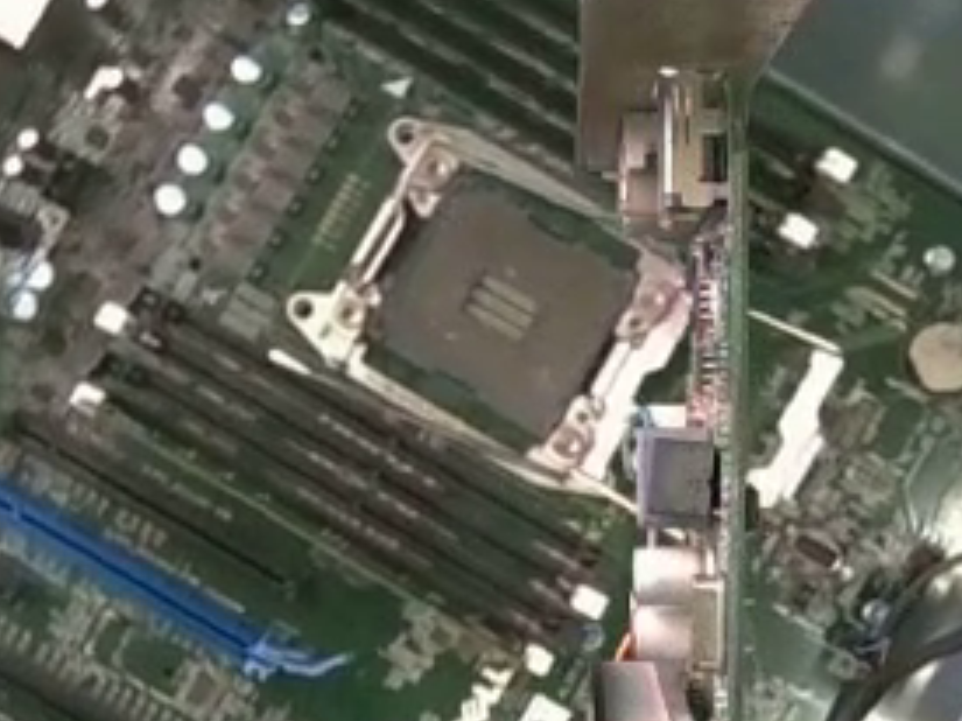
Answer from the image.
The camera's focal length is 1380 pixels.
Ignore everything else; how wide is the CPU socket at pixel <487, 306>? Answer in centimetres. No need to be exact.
9 cm
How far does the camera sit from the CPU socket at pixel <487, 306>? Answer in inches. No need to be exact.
15 in
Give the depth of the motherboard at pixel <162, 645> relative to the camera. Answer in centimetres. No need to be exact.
38 cm
